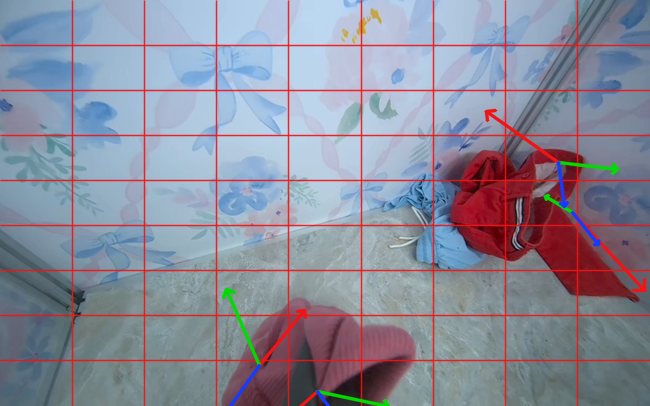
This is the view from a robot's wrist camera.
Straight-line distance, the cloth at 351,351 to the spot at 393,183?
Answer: Approx. 631 millimeters.
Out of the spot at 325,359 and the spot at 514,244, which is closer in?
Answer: The spot at 325,359.
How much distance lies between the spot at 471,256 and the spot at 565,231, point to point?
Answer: Approx. 341 millimeters.
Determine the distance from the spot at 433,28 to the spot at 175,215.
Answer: Approx. 601 millimeters.
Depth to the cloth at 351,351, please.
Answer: Approx. 72 millimeters.
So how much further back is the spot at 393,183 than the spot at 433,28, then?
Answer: Approx. 238 millimeters.
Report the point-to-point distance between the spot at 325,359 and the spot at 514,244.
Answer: Approx. 525 millimeters.
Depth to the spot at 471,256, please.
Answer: Approx. 522 millimeters.
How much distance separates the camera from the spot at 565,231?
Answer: Approx. 621 millimeters.
